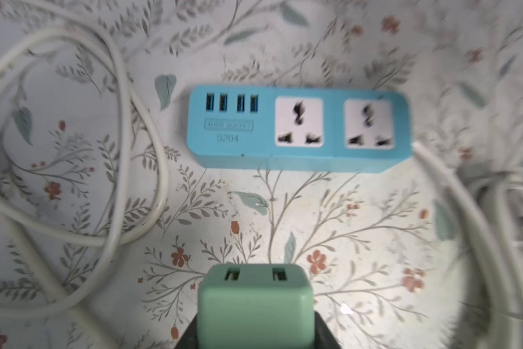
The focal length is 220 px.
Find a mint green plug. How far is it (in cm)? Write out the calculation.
Position in the image: (256, 315)
Endpoints: (197, 330), (314, 330)
Size in the image = 314 - 197 = 117 px
Actual size ≈ 3.7 cm
Depth = focal length × actual size / size in the image = 220 × 3.7 / 117 = 7.0 cm
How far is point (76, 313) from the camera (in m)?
0.164
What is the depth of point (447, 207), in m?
0.180
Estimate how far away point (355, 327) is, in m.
0.167
